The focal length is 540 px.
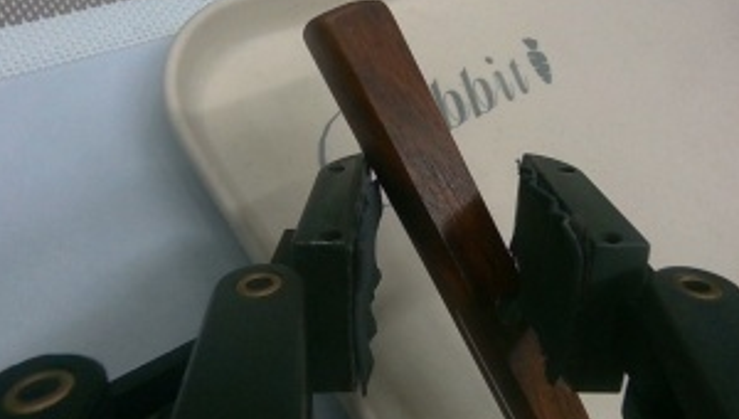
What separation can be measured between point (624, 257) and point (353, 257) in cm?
3.7

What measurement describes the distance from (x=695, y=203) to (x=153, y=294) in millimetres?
173

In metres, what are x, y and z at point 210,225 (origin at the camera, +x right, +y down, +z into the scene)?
(-0.037, 0.004, 0.128)

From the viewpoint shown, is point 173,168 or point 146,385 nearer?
point 146,385

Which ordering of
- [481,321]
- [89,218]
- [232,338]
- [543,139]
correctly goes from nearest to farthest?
[232,338]
[481,321]
[89,218]
[543,139]

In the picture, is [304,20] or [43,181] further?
[304,20]

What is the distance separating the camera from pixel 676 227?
172 mm

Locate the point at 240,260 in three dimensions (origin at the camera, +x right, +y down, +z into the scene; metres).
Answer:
(-0.030, 0.012, 0.127)

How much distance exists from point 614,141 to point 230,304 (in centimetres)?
15.6

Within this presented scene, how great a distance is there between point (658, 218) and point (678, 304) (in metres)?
0.122

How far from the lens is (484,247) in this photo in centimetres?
9.5

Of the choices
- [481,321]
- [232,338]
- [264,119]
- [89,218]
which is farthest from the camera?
[264,119]

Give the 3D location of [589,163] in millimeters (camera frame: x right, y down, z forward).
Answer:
(73, -15, 172)

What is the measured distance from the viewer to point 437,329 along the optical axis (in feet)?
0.431

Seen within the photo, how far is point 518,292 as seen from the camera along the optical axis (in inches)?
3.82

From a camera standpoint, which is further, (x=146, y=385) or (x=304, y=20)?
(x=304, y=20)

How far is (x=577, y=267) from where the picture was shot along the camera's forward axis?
75 mm

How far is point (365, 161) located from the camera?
0.323 feet

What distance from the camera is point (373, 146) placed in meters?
0.092

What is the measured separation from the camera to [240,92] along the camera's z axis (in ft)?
0.466

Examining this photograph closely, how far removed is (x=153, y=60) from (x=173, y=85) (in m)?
0.023

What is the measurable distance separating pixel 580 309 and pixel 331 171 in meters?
0.048

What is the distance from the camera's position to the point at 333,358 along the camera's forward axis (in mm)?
78
